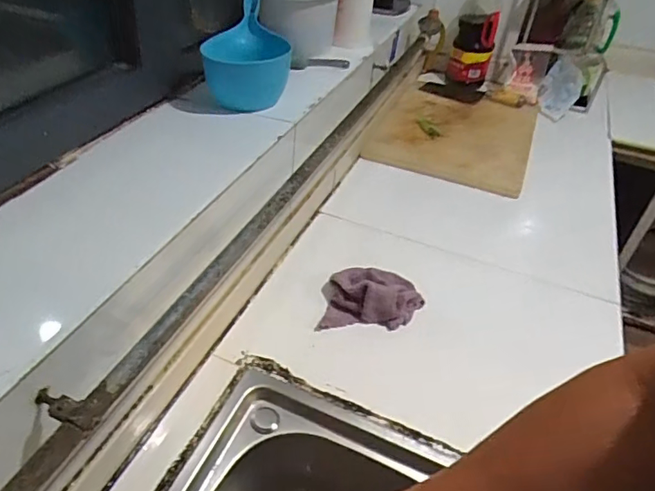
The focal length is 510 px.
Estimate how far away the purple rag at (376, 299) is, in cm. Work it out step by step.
Endpoints: (325, 298), (423, 298)
Real size ≈ 15.4 cm
Size in the image = 423 − 325 = 98 px
Distance from the camera = focal length × real size / size in the image = 510 × 15.4 / 98 = 80.1 cm
